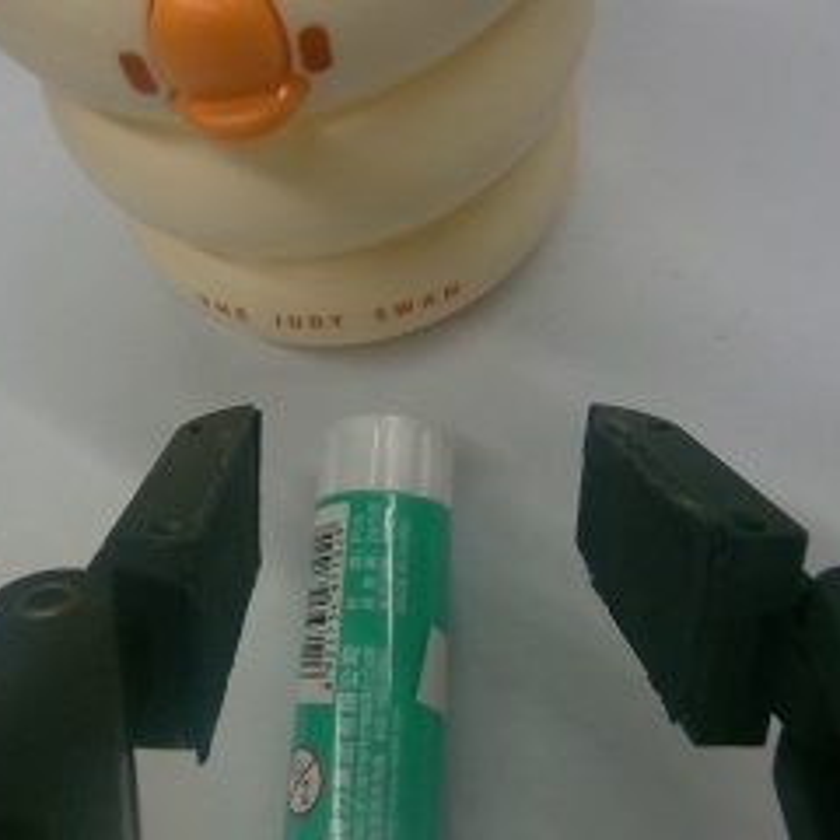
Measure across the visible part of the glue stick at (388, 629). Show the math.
Actual size ~ 2.3 cm
Edge pixels: (304, 626), (444, 632)
Size in the image = sqrt((444 - 304)**2 + (632 - 626)**2) = 140 px
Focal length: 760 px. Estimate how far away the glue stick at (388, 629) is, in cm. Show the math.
Distance = focal length * actual size / size in the image = 760 * 2.3 / 140 = 12.5 cm
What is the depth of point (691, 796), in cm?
12.7
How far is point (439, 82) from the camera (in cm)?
10.6
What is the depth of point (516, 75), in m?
0.11
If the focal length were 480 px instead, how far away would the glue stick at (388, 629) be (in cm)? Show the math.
Distance = focal length * actual size / size in the image = 480 * 2.3 / 140 = 7.9 cm
